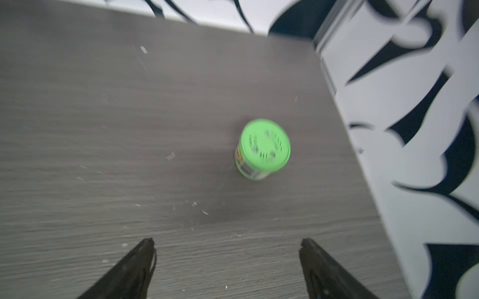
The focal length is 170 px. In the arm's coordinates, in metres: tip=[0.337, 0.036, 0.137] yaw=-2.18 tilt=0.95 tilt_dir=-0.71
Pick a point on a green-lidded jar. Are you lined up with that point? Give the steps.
Green-lidded jar: at (263, 147)
Going straight down, the gripper lands at: (215, 245)
Offset right in the picture ≈ 0.056 m
Offset up in the picture ≈ 0.111 m
Picture right, in the arm's axes = (cos(yaw), sin(yaw)) = (cos(-2.18), sin(-2.18)) = (-0.572, -0.820)
Picture up, in the arm's axes = (-sin(yaw), cos(yaw)) = (0.820, -0.572)
Move = offset right · picture right + offset up · picture up = 0.056 · (-0.572, -0.820) + 0.111 · (0.820, -0.572) = (0.059, -0.109) m
Target = tip + move = (0.337, 0.036) + (0.059, -0.109) = (0.396, -0.073) m
Distance to move = √(0.059² + (-0.109)²) = 0.124 m
Lined up (within 0.02 m)? 0.124 ≥ 0.02, so no
